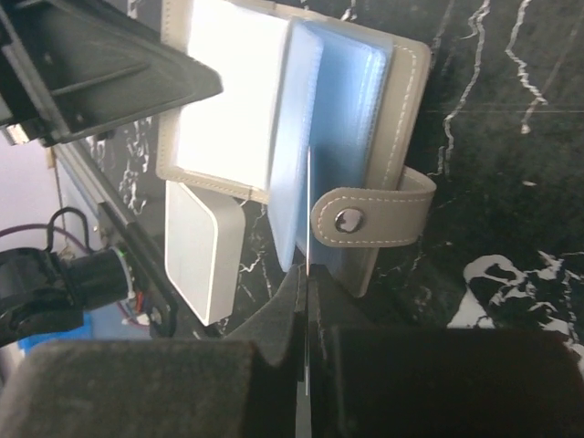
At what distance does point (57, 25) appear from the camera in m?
0.190

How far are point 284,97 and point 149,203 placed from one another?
269 mm

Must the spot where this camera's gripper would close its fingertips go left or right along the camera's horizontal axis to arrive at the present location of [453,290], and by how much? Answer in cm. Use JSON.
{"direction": "right", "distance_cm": 5.9}

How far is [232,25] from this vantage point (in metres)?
0.193

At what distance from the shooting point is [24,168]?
25.49 inches

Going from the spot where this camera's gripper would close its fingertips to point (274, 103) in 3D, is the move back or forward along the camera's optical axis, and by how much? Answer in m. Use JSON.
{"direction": "forward", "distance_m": 0.050}

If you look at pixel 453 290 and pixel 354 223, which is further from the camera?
pixel 453 290

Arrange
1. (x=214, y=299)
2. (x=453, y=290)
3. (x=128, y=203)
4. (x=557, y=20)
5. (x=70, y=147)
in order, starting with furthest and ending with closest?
(x=70, y=147) → (x=128, y=203) → (x=214, y=299) → (x=453, y=290) → (x=557, y=20)

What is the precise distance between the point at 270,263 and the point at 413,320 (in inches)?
4.17

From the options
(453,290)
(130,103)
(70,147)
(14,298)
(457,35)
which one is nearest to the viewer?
(457,35)

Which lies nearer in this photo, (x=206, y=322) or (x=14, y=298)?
(x=206, y=322)

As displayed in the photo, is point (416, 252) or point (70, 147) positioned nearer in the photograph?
point (416, 252)

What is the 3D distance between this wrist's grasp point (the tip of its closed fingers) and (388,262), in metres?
0.049

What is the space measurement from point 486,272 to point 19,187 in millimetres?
730

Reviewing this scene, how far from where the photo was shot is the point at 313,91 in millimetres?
138

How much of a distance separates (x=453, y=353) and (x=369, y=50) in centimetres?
11.2

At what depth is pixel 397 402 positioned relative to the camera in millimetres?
30

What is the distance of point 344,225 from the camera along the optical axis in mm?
123

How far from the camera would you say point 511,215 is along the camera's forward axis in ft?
0.436

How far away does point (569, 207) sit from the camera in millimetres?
119

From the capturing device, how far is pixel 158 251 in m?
0.413

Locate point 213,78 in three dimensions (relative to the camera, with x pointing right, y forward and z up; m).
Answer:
(-0.040, 0.202, 0.071)

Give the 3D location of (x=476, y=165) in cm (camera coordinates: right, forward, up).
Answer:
(6.6, 13.8, 1.9)

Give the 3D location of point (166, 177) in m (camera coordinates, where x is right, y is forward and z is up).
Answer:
(-0.072, 0.232, 0.024)

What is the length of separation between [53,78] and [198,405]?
0.213 metres

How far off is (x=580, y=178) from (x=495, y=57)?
0.047m

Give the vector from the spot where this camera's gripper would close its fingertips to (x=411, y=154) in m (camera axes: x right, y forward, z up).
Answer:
(0.041, 0.009, 0.047)
